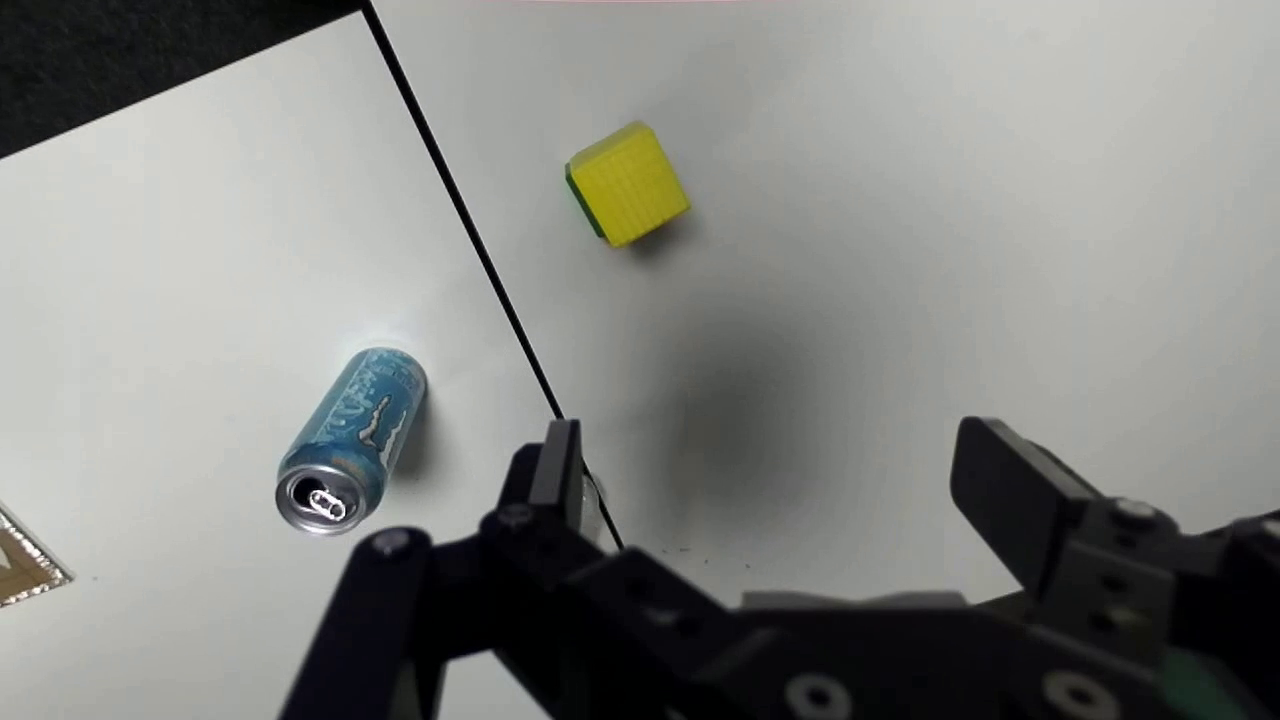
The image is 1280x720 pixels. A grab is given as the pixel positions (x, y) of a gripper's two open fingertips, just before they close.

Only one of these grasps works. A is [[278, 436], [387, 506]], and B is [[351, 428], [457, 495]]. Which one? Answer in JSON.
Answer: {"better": "A", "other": "slips"}

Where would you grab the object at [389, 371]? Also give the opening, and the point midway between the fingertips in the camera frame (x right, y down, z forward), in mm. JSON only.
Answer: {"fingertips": [[272, 442], [401, 493]], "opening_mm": 86, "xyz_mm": [-189, 71, 446]}

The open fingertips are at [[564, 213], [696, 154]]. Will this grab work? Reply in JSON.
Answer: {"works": true}

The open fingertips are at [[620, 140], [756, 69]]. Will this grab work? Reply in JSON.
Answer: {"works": false, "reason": "finger_hits_object"}

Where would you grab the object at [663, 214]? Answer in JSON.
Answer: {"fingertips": [[575, 210], [681, 148]]}

